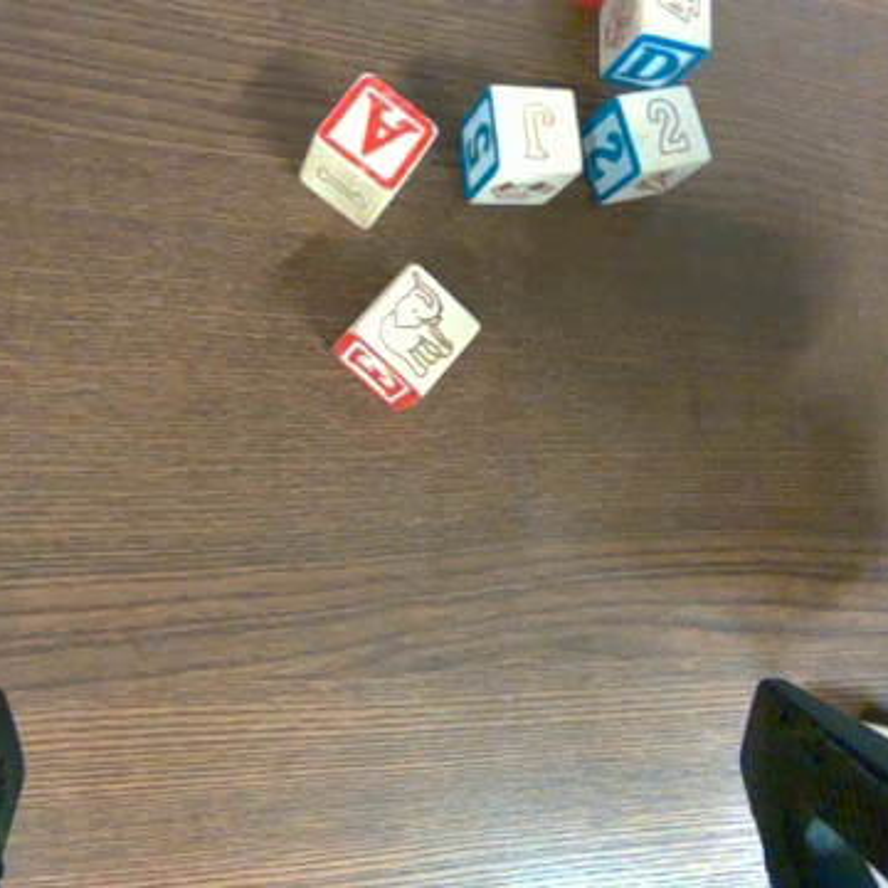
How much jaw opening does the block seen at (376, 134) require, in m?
0.031 metres
